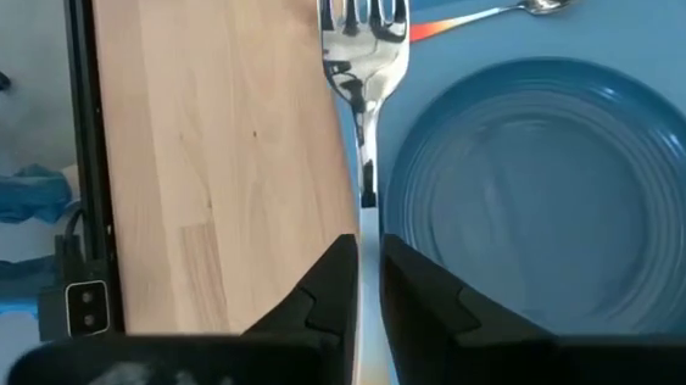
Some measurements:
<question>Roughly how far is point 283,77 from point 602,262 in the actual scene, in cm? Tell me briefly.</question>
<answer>Approximately 30.5 centimetres.</answer>
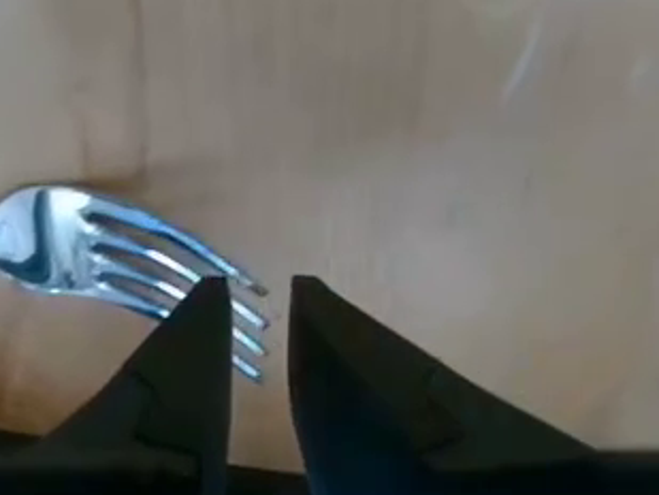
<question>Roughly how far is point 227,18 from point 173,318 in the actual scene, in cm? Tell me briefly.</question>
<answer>Approximately 5.2 centimetres.</answer>
